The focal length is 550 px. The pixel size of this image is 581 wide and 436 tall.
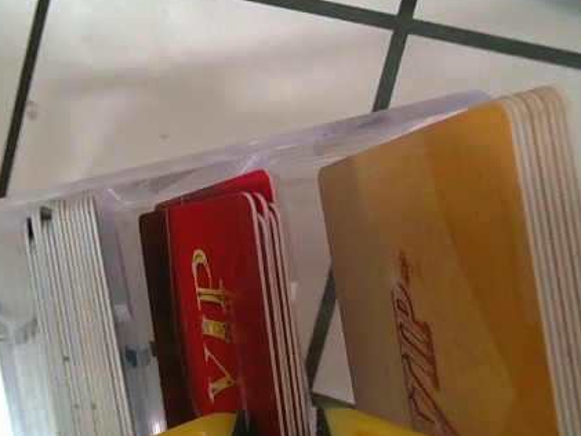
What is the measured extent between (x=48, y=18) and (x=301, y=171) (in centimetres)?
8.5

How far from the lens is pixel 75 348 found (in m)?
0.094

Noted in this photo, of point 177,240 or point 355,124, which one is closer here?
point 177,240

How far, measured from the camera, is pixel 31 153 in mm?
155

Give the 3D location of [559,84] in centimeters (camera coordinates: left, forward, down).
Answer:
(-6.6, 13.7, -3.3)

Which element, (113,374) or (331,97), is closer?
(113,374)

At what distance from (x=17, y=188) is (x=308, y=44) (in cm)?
9.2

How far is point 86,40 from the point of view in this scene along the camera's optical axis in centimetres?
15.3

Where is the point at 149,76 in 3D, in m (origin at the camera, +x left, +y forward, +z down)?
(0.039, 0.150, -0.039)

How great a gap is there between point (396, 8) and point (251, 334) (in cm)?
9.6

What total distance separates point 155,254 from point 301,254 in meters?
0.046

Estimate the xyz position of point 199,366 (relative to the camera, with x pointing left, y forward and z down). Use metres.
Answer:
(0.017, 0.100, 0.028)

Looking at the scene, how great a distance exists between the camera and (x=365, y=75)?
0.143 m

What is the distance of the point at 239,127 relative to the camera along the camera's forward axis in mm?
147

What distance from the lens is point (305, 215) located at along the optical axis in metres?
0.145

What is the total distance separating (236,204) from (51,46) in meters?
0.099

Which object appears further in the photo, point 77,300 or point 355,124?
point 355,124

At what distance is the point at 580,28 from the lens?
136mm

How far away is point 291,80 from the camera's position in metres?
0.145

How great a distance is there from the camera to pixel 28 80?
6.10 inches

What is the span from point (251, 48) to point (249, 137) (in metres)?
0.023
